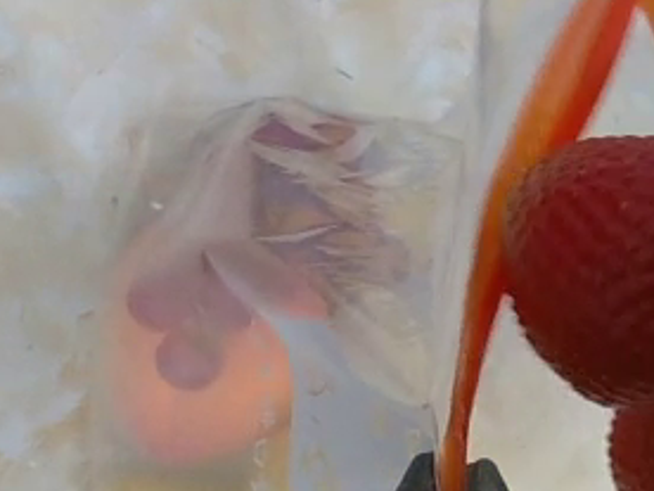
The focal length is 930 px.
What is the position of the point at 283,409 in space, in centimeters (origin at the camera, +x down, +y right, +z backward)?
(6.3, -1.7, -35.9)

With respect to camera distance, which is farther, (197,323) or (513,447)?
(513,447)

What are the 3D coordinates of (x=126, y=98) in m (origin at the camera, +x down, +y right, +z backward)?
(-0.054, -0.073, -0.368)

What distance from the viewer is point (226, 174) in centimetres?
37.2

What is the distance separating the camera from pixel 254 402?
35.7 centimetres

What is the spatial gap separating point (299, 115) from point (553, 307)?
295 millimetres

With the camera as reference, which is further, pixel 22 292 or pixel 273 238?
pixel 273 238

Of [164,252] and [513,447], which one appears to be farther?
[513,447]

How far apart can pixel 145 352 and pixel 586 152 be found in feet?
0.893

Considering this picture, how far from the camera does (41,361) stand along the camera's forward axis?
1.119 ft

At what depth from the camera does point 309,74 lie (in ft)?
1.280

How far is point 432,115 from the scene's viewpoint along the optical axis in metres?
0.402

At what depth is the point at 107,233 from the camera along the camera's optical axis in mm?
356

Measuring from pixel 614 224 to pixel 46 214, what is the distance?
28.9 cm

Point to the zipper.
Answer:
(574, 60)

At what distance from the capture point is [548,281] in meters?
0.097

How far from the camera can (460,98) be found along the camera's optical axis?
0.407 m

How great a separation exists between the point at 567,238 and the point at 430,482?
0.159 feet
